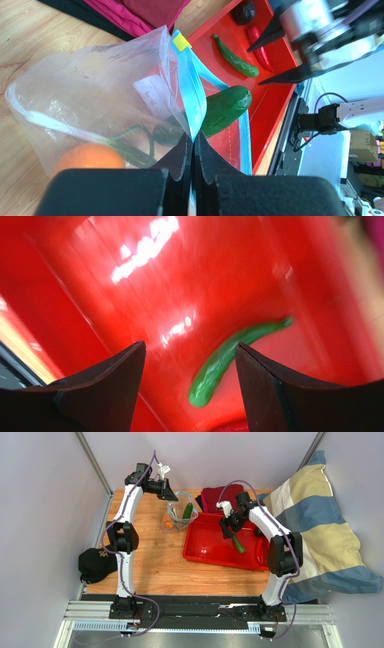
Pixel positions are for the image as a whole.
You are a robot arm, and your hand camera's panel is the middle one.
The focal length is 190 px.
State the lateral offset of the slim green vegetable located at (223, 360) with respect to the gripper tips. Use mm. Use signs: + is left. -40
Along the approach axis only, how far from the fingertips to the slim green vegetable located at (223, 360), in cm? 2.9
